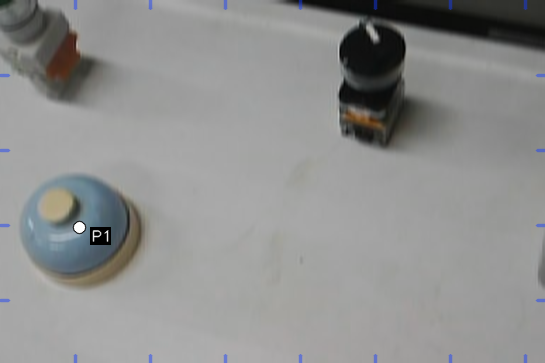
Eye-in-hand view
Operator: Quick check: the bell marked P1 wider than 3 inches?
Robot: no
